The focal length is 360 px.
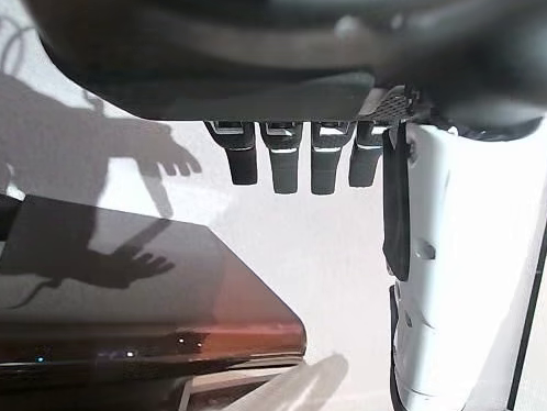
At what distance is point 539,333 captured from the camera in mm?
1322

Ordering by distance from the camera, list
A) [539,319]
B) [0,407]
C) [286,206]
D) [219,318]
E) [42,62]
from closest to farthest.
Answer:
1. [0,407]
2. [219,318]
3. [42,62]
4. [286,206]
5. [539,319]

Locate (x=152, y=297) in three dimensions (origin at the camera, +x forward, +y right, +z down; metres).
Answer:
(0.350, -0.115, 0.089)

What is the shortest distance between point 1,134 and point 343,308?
737 mm

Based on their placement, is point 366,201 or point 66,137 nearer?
point 66,137

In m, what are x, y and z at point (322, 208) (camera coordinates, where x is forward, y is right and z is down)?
(0.816, 0.114, 0.008)

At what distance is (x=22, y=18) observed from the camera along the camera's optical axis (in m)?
0.524

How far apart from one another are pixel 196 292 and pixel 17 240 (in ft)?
0.603

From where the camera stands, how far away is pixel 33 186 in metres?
0.540

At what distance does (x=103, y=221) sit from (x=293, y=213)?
0.376 metres

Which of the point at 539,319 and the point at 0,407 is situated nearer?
the point at 0,407

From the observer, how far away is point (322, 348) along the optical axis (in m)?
0.848

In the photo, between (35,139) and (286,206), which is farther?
(286,206)

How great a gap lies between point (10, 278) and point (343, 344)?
2.474 ft

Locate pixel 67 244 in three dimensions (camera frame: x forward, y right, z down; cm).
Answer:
(41.1, -22.4, 4.4)

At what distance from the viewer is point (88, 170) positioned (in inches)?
22.64

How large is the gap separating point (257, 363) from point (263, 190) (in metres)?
0.423

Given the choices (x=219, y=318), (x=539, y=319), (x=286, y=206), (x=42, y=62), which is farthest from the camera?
(x=539, y=319)

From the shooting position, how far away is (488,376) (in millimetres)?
1265

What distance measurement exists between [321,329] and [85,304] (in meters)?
0.639

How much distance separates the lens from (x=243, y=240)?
0.720 meters

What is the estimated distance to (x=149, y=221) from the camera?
59.9cm

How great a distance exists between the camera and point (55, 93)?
548 mm
